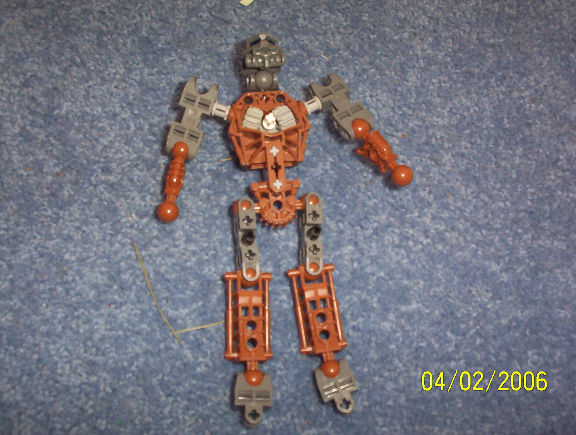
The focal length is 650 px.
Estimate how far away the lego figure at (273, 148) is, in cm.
30.7
